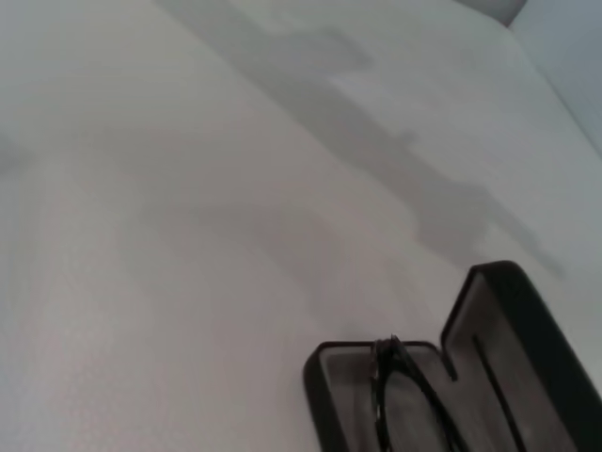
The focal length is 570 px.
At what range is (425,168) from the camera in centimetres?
38.0

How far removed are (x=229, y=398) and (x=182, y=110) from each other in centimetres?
16.2

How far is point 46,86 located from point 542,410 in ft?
0.831

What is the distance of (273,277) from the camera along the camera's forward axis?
0.262m

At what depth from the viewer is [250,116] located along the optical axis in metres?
0.332

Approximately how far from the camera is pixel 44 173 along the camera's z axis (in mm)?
243

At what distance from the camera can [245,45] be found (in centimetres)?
38.1

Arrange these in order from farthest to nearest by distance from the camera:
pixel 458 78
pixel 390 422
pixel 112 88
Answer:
pixel 458 78
pixel 112 88
pixel 390 422

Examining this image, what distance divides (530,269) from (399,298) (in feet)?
0.377

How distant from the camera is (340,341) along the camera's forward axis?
25.5 centimetres

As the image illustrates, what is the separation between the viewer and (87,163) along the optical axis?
0.256m

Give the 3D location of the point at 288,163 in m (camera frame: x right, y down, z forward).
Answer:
(-0.011, -0.036, 0.319)

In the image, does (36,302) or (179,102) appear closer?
(36,302)

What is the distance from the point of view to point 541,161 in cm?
47.0

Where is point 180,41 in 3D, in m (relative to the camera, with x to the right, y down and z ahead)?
(-0.077, -0.113, 0.349)

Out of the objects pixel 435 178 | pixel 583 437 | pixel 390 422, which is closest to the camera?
pixel 583 437

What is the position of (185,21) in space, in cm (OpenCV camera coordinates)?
(-7.8, -13.2, 36.8)

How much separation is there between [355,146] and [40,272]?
206 mm

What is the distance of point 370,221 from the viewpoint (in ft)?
1.042

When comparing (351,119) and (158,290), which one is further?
(351,119)

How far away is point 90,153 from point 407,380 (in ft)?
0.563

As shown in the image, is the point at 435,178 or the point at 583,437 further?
the point at 435,178

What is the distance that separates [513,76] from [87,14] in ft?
1.346
